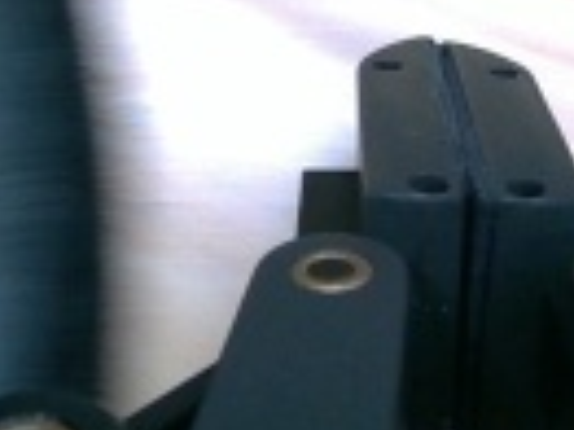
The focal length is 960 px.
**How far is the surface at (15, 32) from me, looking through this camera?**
115 mm

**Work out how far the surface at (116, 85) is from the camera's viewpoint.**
114 mm

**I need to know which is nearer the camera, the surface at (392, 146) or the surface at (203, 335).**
The surface at (392, 146)

